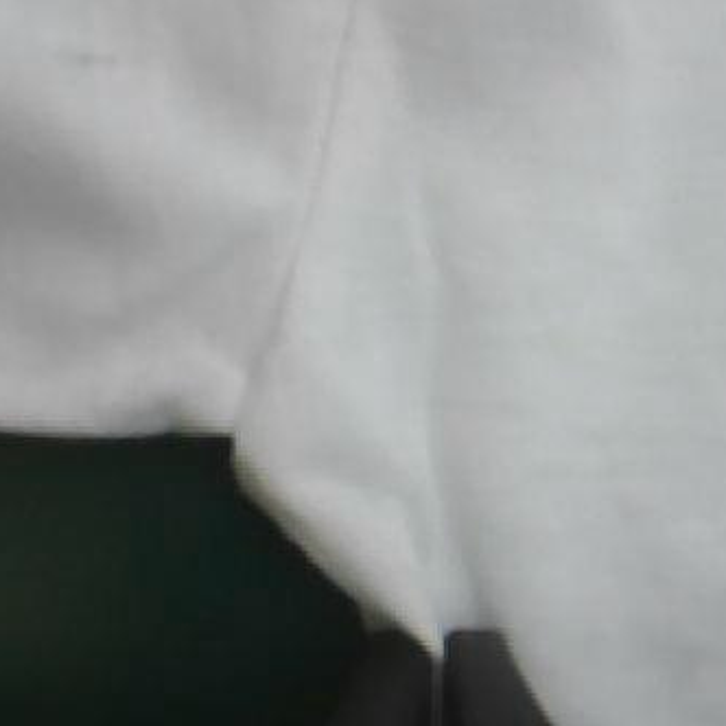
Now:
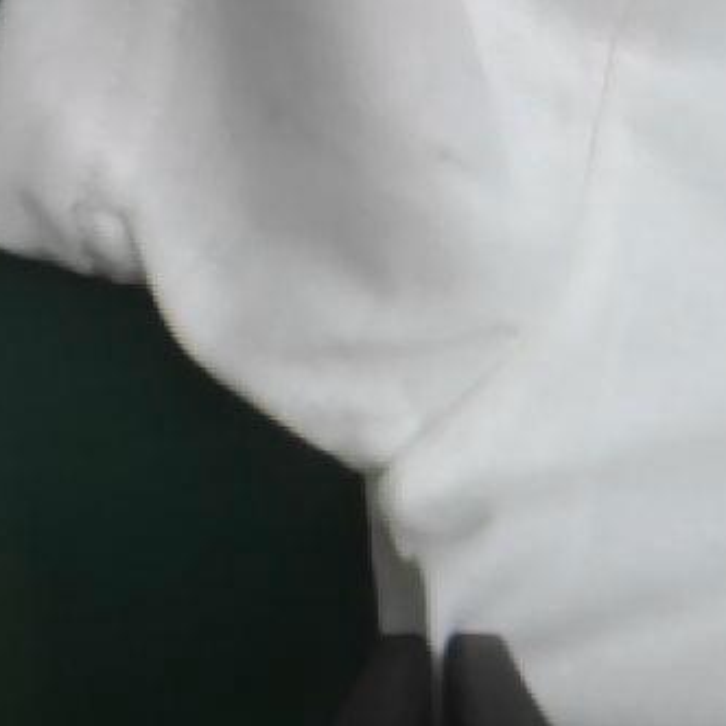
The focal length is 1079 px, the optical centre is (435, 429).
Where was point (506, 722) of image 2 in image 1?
on the gripper
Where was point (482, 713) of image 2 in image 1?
on the gripper
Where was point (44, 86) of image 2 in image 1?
out of view
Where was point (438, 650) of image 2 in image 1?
on the gripper
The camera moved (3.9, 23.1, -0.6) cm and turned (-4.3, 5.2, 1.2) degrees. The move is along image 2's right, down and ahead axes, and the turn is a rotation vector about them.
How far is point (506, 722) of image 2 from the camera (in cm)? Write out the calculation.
Same point in image 1: it moves with the camera, so can't triangulate
Depth ≈ 9.5 cm
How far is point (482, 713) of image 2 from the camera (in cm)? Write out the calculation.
Same point in image 1: it moves with the camera, so can't triangulate
Depth ≈ 9.7 cm
